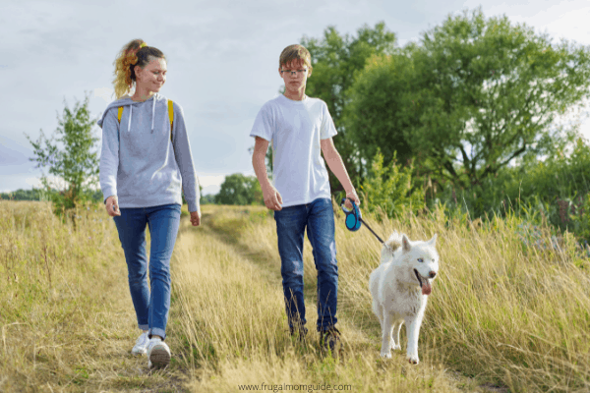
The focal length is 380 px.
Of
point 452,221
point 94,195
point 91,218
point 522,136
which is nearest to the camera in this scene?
point 452,221

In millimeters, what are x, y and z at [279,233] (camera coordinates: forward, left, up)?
(3137, 125, -301)

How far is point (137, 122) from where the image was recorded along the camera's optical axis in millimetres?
3027

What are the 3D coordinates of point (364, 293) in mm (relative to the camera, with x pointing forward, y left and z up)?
(4465, -807, -1127)

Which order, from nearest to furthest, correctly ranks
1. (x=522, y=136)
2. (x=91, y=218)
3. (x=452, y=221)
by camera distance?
(x=452, y=221) < (x=91, y=218) < (x=522, y=136)

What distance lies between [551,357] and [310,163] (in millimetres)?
2053

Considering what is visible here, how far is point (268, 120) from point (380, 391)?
203 centimetres

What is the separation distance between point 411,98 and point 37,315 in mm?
19653

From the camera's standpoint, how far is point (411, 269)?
268 centimetres

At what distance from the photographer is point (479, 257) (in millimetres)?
4102

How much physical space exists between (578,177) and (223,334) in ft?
39.8

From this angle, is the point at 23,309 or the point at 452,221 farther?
the point at 452,221

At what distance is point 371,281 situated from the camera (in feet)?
10.6

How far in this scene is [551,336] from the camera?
2580 millimetres

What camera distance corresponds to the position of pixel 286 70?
3.05m

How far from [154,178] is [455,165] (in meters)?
23.9

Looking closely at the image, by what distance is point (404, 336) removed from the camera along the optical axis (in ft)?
12.0

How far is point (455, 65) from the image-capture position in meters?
18.9

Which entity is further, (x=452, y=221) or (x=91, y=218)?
(x=91, y=218)

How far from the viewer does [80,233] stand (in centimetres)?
721

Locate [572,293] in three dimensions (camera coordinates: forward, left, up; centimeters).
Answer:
(294, -213, -74)

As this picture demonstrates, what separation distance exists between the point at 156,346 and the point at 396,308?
1.74m

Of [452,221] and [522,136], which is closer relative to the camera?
[452,221]
